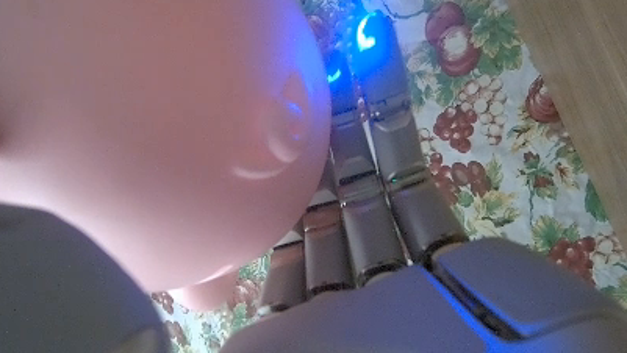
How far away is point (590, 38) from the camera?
1.126 feet

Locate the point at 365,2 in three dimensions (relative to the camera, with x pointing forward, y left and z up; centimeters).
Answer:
(54.0, -7.7, 23.5)

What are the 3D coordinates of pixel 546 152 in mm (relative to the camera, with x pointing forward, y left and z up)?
(492, -325, 29)

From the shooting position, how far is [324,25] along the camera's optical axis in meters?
0.560

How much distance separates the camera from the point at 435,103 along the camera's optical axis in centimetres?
52.1

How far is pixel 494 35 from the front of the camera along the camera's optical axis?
0.498 meters

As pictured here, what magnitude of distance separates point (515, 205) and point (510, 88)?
0.152 metres

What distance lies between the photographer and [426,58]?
521 mm

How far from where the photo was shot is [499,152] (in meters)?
0.505

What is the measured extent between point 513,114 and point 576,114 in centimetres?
7.6

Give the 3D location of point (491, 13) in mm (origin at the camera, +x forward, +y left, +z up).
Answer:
(497, -245, 203)

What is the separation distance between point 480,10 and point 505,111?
13.3cm

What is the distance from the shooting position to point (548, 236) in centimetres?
49.6

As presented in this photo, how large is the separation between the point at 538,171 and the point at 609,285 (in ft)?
0.582

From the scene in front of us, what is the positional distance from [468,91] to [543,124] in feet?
0.356

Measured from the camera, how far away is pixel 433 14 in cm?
51.6

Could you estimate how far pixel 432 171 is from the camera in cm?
52.6

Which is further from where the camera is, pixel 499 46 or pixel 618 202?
pixel 499 46

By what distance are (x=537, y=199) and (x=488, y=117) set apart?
4.99 inches
